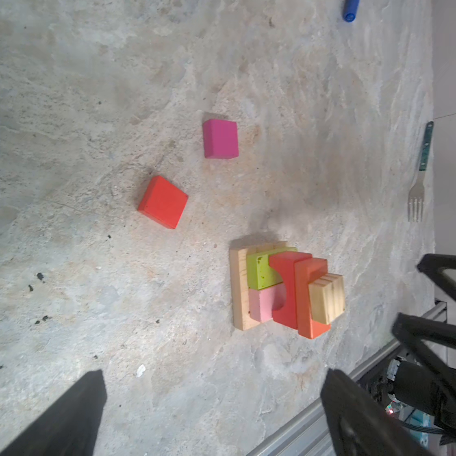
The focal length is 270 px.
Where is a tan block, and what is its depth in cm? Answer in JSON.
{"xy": [326, 289], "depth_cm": 21.8}
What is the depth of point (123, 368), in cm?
21.3
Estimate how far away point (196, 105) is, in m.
0.25
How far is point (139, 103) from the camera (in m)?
0.22
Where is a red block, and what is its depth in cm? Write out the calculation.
Pixel: (164, 200)
Edges: (145, 192), (183, 211)
Size in pixels = sqrt((183 - 145)^2 + (211 - 192)^2) = 42 px
Physical size ≈ 3.3 cm
Distance = focal length * physical size / size in pixels = 270 * 3.3 / 42 = 21.2 cm
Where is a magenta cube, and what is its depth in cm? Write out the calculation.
Pixel: (221, 133)
Edges: (204, 139), (237, 137)
Size in pixels = sqrt((237 - 204)^2 + (139 - 137)^2) = 33 px
Physical size ≈ 3.2 cm
Distance = focal length * physical size / size in pixels = 270 * 3.2 / 33 = 26.2 cm
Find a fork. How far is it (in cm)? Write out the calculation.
Pixel: (416, 199)
Edges: (413, 221), (424, 130)
Size in pixels = sqrt((424 - 413)^2 + (221 - 130)^2) = 92 px
Physical size ≈ 18.8 cm
Distance = focal length * physical size / size in pixels = 270 * 18.8 / 92 = 55.2 cm
